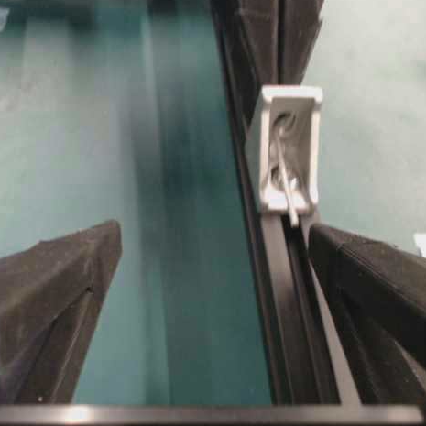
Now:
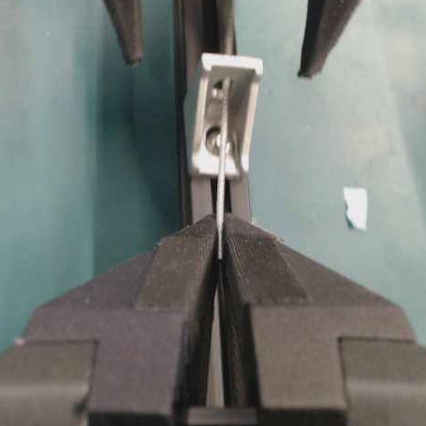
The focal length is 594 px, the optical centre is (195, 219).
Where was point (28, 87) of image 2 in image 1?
[89, 159]
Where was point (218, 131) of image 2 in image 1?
[282, 168]
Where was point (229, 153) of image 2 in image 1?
[296, 188]
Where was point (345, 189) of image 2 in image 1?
[416, 235]
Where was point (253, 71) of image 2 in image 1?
[312, 99]
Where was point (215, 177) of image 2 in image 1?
[285, 212]
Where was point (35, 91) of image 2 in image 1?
[95, 161]
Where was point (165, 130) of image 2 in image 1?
[224, 189]
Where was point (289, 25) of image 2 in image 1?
[332, 88]
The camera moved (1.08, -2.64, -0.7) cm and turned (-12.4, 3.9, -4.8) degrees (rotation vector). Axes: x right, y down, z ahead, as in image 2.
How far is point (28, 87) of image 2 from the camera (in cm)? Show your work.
Same point in image 1: (89, 159)
Lens distortion: small
Without the rotation = (89, 159) rotated by (12.4, -3.9, 4.8) degrees = (52, 11)
Disparity in y = 11 − 87 = -76 px
Pixels from centre = 11 − 219 = -208 px
Depth = (focal length × move down − pixels from centre × move ahead) ÷ disparity = (594 × (-2.64) − (-208) × (-0.7)) ÷ (-76) = (-1568.16 − 145.6) ÷ (-76) = -1713.76 ÷ (-76) = 22.5 cm
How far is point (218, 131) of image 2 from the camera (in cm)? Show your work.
Same point in image 1: (282, 168)
Lens distortion: small
Without the rotation = (282, 168) rotated by (12.4, -3.9, 4.8) degrees = (253, 41)
Disparity in y = 41 − 131 = -90 px
Pixels from centre = 41 − 219 = -178 px
Depth = (focal length × move down − pixels from centre × move ahead) ÷ disparity = (594 × (-2.64) − (-178) × (-0.7)) ÷ (-90) = (-1568.16 − 124.6) ÷ (-90) = -1692.76 ÷ (-90) = 18.8 cm
